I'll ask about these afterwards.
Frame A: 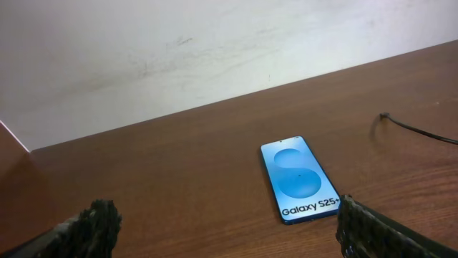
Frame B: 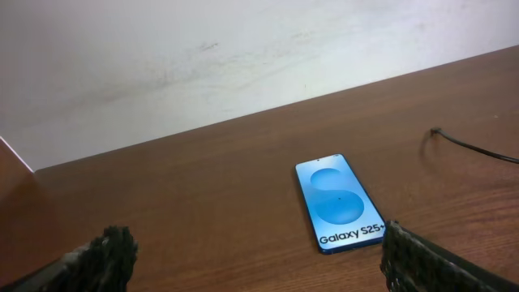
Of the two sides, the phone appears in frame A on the right.
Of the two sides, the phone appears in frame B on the right.
